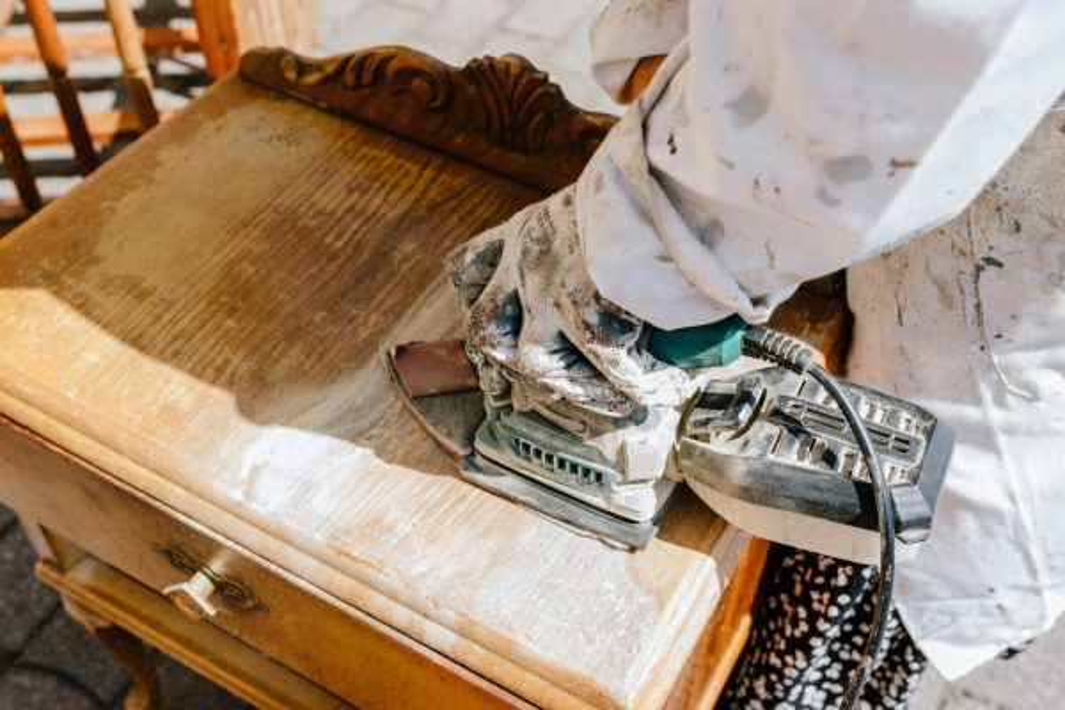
the electric orbital sander seen at x=702, y=446 real width (m) = 0.110
the sander vent slot seen at x=556, y=462 estimated length (m) = 0.049
the carved wood ornament camera depth (m) = 0.981
